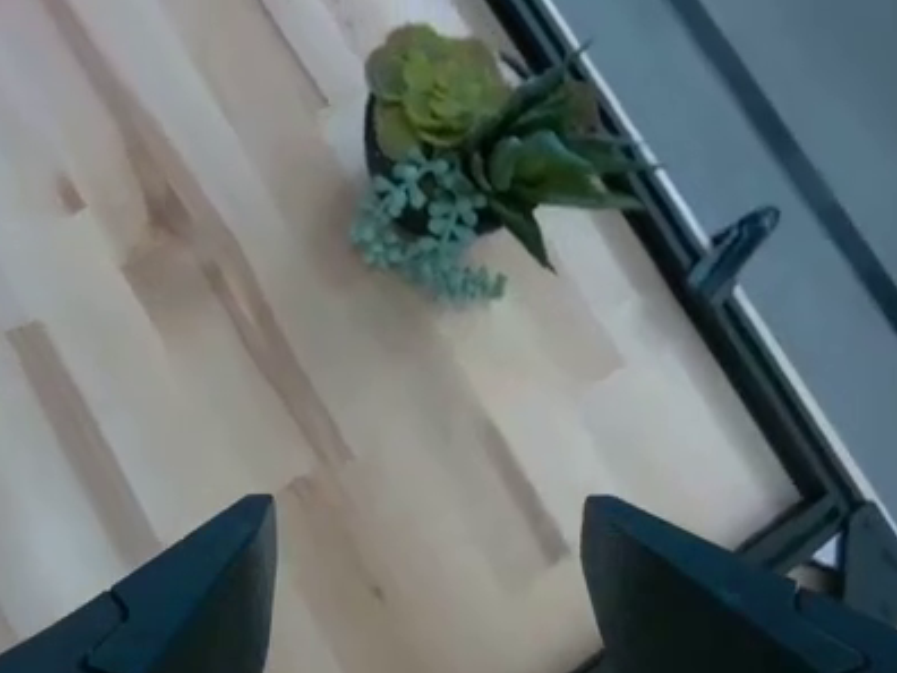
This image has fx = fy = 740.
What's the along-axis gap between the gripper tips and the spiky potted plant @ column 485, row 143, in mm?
257 mm
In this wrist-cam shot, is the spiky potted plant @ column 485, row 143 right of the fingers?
yes
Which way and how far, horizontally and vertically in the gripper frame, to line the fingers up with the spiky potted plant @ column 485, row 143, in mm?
37 mm to the right and 49 mm up
